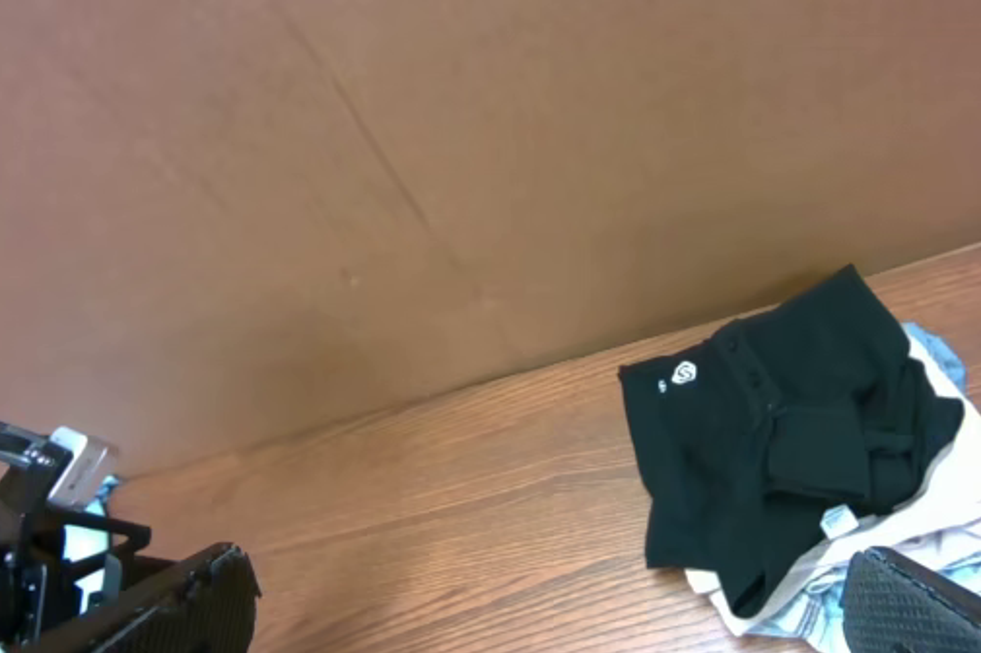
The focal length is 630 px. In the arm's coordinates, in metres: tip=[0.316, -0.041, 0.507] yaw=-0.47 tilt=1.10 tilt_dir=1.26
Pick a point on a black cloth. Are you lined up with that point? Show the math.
Black cloth: pixel (807, 426)
Where the gripper would land if lowered vertically: below the picture
Error right in the picture: about 0.087 m
Error up in the picture: about 0.207 m
Picture right, in the arm's axes = (cos(yaw), sin(yaw)) = (cos(-0.47), sin(-0.47)) = (0.892, -0.453)
Picture up, in the arm's axes = (-sin(yaw), cos(yaw)) = (0.453, 0.892)
Move = error right * picture right + error up * picture up = 0.087 * (0.892, -0.453) + 0.207 * (0.453, 0.892) = (0.171, 0.145) m
Target = tip + move = (0.316, -0.041) + (0.171, 0.145) = (0.487, 0.104) m
Distance to move = sqrt(0.171^2 + 0.145^2) = 0.224 m
Lined up (within 0.02 m)? 0.224 >= 0.02, so no
